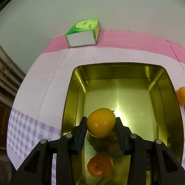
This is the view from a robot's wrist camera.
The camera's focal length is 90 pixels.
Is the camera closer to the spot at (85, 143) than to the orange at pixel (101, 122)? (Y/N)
N
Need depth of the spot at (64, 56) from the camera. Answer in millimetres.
251 millimeters
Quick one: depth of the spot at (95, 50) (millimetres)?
238 millimeters
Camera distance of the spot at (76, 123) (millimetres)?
144 millimeters
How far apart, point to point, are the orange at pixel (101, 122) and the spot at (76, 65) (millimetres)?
169 millimeters
